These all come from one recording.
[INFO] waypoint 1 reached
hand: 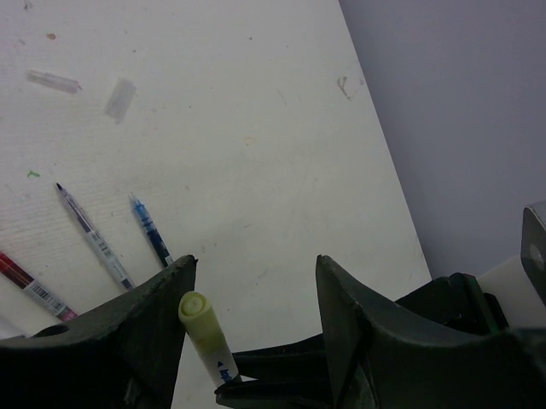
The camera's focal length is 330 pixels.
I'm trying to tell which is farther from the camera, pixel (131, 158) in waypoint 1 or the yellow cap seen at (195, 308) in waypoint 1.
pixel (131, 158) in waypoint 1
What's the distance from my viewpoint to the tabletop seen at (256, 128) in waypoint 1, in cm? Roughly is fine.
43 centimeters
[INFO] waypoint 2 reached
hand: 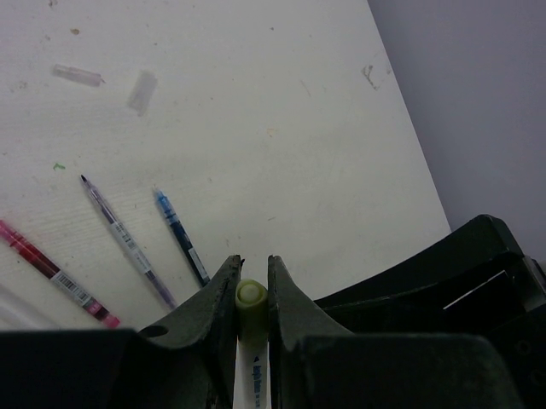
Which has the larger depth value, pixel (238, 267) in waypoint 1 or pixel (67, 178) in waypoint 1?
pixel (238, 267) in waypoint 1
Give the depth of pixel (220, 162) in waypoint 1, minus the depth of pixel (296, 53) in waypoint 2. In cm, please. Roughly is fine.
-9 centimeters
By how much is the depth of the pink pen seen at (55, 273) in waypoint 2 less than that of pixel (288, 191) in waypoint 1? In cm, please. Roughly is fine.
21 centimeters
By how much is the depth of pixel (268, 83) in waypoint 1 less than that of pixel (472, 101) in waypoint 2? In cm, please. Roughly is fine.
14 centimeters
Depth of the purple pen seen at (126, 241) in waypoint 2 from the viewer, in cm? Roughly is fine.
27 centimeters
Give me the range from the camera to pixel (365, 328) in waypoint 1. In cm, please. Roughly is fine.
8 centimeters
